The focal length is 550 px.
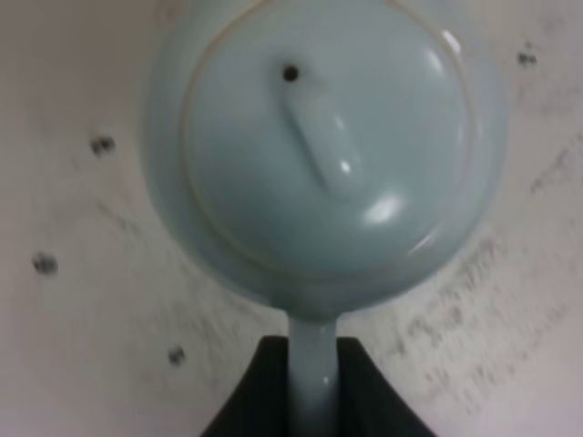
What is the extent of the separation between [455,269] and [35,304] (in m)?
0.214

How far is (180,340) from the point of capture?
0.287 metres

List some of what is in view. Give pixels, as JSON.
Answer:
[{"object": "teapot", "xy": [328, 137]}]

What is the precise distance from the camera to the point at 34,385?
28.6 cm

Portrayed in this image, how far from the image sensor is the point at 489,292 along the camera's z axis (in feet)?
0.952

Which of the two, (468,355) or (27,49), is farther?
(468,355)

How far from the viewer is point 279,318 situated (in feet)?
0.944

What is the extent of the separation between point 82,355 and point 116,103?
0.421 ft

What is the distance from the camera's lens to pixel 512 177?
0.281 m

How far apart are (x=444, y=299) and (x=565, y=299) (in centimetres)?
6.4

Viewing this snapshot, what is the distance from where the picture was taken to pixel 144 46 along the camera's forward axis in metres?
0.261

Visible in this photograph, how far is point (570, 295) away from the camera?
29.3 cm

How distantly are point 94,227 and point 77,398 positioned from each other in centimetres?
9.1

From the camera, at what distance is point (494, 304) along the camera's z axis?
291 millimetres

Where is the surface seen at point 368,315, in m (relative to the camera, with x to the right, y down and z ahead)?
(0.037, 0.048, 0.289)

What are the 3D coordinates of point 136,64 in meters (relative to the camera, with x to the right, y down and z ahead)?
(-0.076, -0.075, 0.262)

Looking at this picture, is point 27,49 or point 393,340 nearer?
point 27,49
